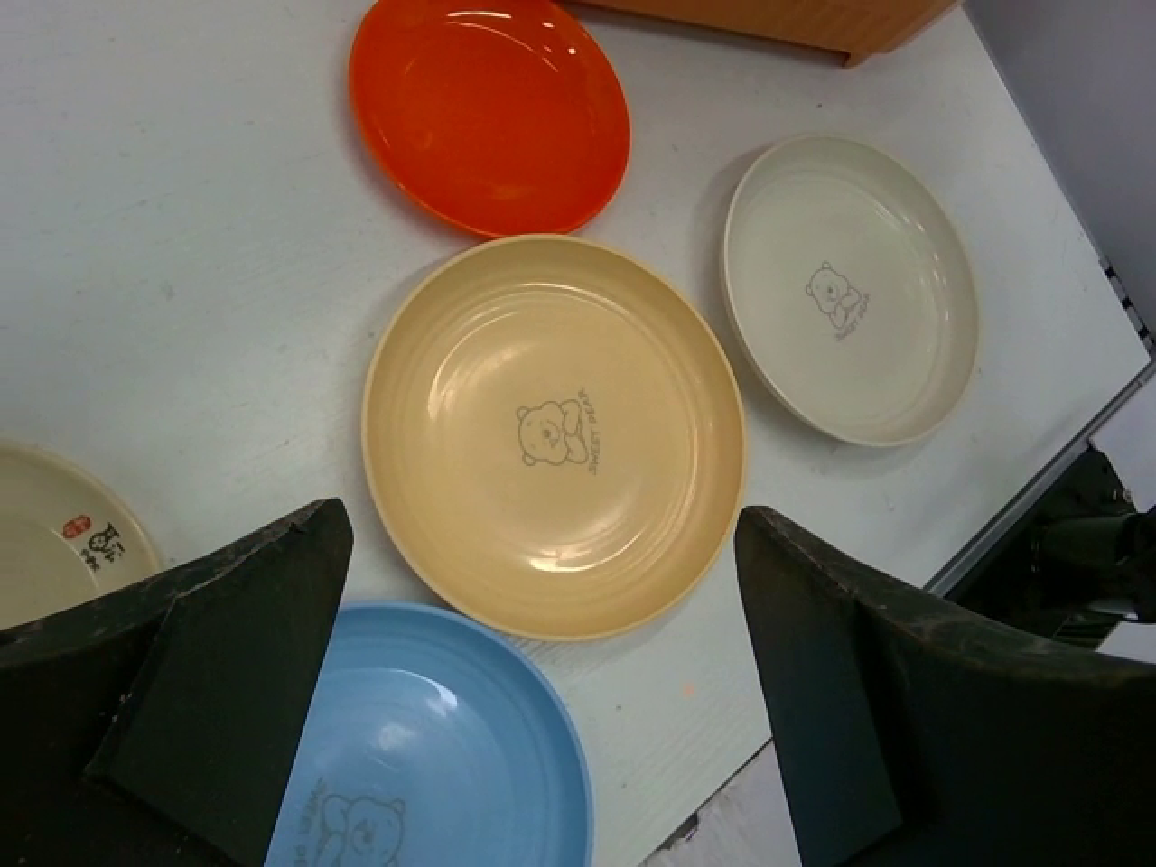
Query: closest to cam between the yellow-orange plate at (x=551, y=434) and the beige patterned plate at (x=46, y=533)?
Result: The beige patterned plate, by the look of it.
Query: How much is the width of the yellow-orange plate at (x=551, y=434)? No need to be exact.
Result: I'd put it at 19 cm.
